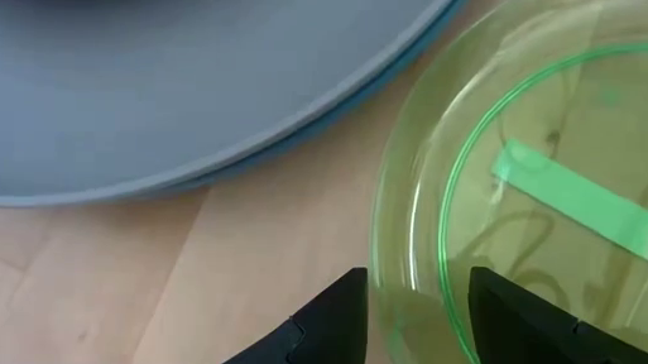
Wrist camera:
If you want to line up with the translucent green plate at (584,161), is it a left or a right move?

right

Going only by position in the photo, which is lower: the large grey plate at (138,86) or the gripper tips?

the gripper tips

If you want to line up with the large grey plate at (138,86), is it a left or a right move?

left

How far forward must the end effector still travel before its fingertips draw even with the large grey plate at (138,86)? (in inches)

1.3

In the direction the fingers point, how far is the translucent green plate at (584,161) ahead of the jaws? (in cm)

1.7

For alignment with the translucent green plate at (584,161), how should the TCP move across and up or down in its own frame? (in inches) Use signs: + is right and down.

1.8, -1.3

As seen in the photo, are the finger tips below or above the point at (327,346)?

above

